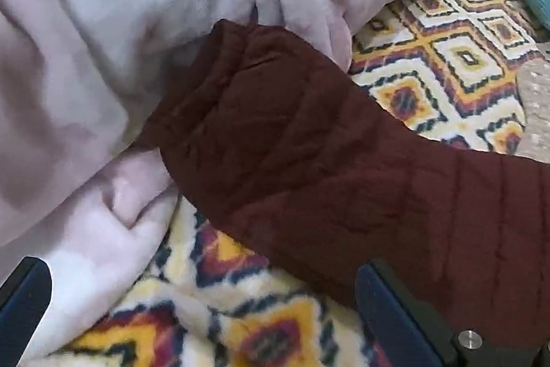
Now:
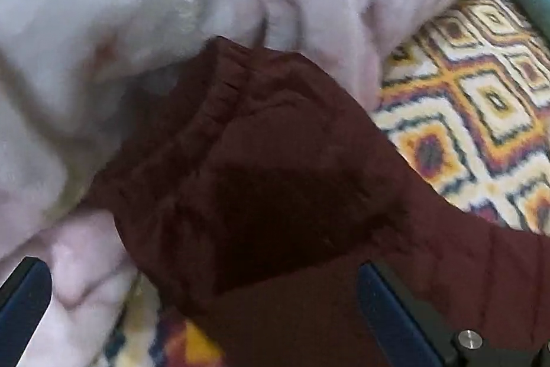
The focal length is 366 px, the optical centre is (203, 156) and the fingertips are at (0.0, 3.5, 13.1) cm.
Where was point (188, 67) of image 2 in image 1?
[204, 42]
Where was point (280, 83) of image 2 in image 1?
[268, 47]
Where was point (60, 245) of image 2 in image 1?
[118, 178]
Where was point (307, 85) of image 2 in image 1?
[288, 47]
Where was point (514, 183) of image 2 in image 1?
[484, 122]
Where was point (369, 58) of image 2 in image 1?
[339, 27]
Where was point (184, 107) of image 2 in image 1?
[202, 70]
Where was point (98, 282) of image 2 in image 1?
[149, 203]
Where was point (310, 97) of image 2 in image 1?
[291, 55]
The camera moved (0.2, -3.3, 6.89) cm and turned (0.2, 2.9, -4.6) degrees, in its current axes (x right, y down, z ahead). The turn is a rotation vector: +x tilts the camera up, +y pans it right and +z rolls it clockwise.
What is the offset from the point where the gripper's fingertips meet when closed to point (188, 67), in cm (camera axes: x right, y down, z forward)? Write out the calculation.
In image 1: (204, 42)
Lens distortion: too large to triangulate
Estimated depth ~ 15.3 cm
Right of the camera = (x - centre x) * depth / focal length = (188 - 203) * 15.3 / 366 = -0.6 cm
Down from the camera = (y - centre y) * depth / focal length = (67 - 156) * 15.3 / 366 = -3.7 cm
Offset = (right, down, depth) - fingertips = (-0.6, -3.7, 15.3) - (0.0, 3.5, 13.1) = (-0.6, -7.2, 2.2) cm
Between the fingers? no
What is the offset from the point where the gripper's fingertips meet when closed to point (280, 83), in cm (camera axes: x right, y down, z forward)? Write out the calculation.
In image 1: (268, 47)
Lens distortion: too large to triangulate
Estimated depth ~ 15.2 cm
Right of the camera = (x - centre x) * depth / focal length = (280 - 203) * 15.2 / 366 = 3.2 cm
Down from the camera = (y - centre y) * depth / focal length = (83 - 156) * 15.2 / 366 = -3.0 cm
Offset = (right, down, depth) - fingertips = (3.2, -3.0, 15.2) - (0.0, 3.5, 13.1) = (3.2, -6.5, 2.1) cm
Between the fingers? no
